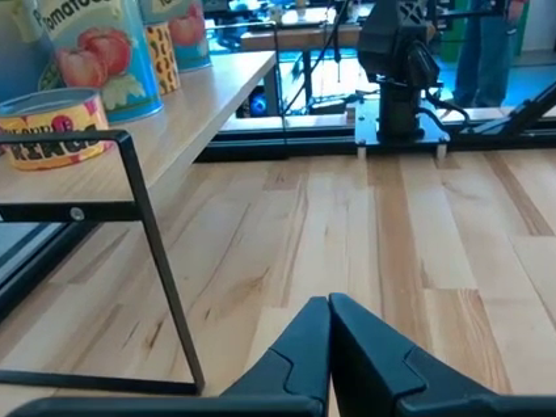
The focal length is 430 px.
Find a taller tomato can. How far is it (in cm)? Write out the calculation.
Position in the image: (93, 25)
Edge pixels: (58, 66), (146, 45)
Size in the image = sqrt((146 - 58)**2 + (66 - 45)**2) = 90 px
Actual size ~ 6.3 cm
Distance = focal length * actual size / size in the image = 430 * 6.3 / 90 = 30.1 cm
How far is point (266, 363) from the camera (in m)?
0.069
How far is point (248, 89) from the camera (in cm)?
40.6
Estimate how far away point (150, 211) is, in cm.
21.2
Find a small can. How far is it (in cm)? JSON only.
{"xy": [158, 33], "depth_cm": 35.8}
